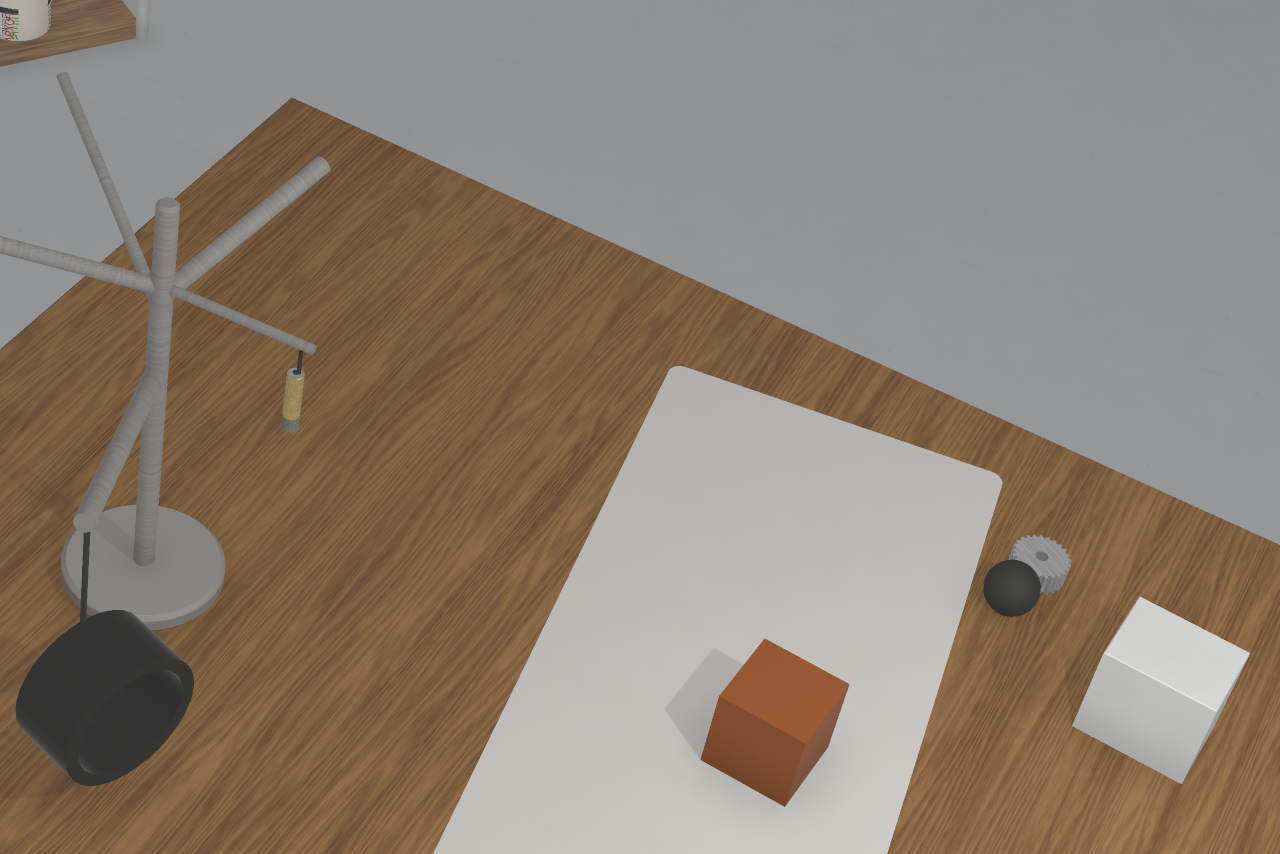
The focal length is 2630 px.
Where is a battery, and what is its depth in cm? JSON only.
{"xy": [292, 400], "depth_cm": 156.3}
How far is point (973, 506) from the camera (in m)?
1.916
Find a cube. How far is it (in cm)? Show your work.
Pixel: (774, 722)
Edge pixels: (740, 781), (806, 661)
Size in pixels = √((806 − 740)² + (781 − 661)²) = 137 px
Physical size ≈ 8.7 cm
Depth = focal length × physical size ÷ size in pixels = 2630 × 8.7 ÷ 137 = 167.0 cm
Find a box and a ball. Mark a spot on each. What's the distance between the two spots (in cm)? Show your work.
Box: at (1160, 689), depth ≈ 171.4 cm
Ball: at (1012, 588), depth ≈ 181.1 cm
Offset across the image ≈ 10.2 cm
Depth offset = 181.1 − 171.4 = 9.7 cm
Total distance = √(offset across the image² + depth offset²) = √(10.2² + 9.7²) = 14.1 cm
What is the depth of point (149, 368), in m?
1.597
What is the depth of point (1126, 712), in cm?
174.0
